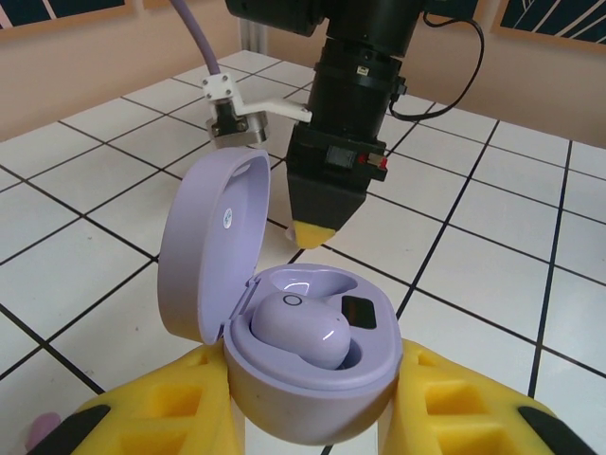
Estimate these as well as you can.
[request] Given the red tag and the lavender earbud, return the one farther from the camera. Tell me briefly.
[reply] My answer is the red tag.
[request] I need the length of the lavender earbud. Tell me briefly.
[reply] It's about 0.8 inches long.
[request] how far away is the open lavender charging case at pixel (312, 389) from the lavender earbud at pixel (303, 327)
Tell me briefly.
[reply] Roughly 0.5 inches in a straight line.
